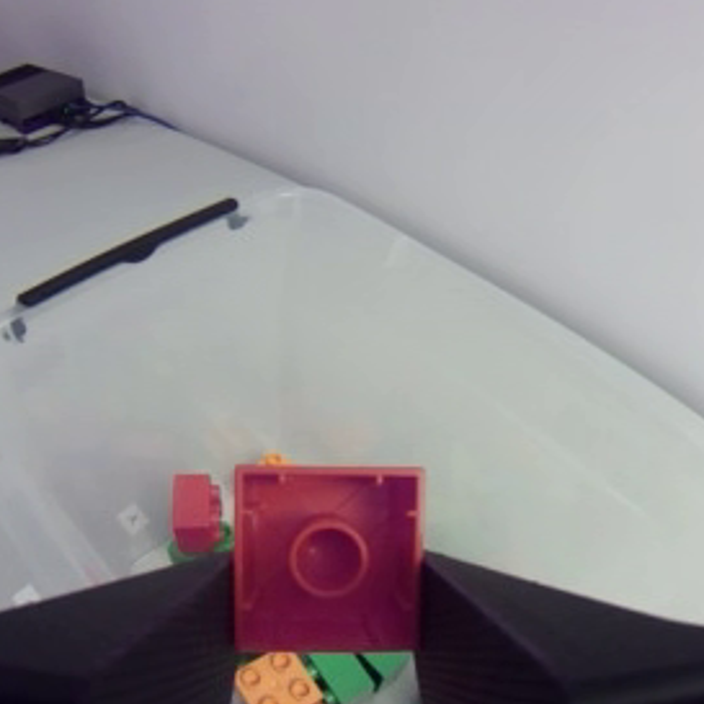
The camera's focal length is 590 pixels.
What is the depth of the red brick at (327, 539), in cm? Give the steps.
Actual size ≈ 3.3 cm
Endpoints: (327, 465), (327, 651)
Apparent size = 651 − 465 = 186 px
Distance = focal length × actual size / apparent size = 590 × 3.3 / 186 = 10.5 cm
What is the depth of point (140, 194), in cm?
60.1
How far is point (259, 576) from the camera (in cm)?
9.8
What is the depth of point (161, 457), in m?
0.296
